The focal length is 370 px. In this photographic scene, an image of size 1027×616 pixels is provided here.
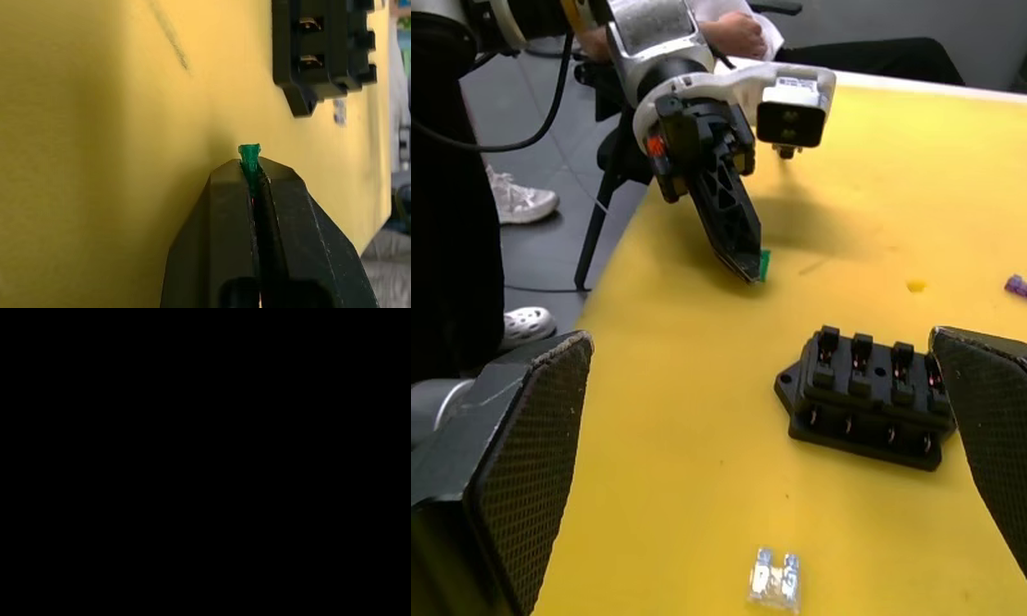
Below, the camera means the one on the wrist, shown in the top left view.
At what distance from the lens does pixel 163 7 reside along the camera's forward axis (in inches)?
3.56

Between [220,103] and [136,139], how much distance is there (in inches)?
1.47

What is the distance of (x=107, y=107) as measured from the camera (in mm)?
76

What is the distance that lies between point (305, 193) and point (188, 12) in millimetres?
59

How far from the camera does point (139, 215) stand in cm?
8.3

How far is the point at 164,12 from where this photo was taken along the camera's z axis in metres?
0.091

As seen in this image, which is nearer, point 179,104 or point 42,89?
point 42,89

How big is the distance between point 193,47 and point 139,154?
0.120 feet

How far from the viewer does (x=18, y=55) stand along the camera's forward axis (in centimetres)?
6.1

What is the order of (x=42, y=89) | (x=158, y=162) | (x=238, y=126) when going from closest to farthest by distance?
1. (x=42, y=89)
2. (x=158, y=162)
3. (x=238, y=126)

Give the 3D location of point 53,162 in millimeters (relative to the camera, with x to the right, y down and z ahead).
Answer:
(-27, 2, 66)

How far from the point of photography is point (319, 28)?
13.5 cm

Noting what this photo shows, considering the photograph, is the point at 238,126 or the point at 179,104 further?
the point at 238,126

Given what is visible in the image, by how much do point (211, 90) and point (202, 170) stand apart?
24 millimetres

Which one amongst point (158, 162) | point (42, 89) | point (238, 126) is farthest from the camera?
point (238, 126)

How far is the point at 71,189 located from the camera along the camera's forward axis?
0.226 ft

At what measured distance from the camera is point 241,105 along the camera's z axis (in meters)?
0.124

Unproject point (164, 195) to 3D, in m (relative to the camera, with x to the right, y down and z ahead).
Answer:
(-0.010, 0.010, 0.090)

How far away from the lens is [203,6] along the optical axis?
0.104 m

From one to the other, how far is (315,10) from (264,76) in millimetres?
31

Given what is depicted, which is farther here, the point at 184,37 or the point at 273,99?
the point at 273,99

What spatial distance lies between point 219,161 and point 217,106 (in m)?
0.017

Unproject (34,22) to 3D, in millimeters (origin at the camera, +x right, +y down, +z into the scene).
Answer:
(-30, -23, 63)
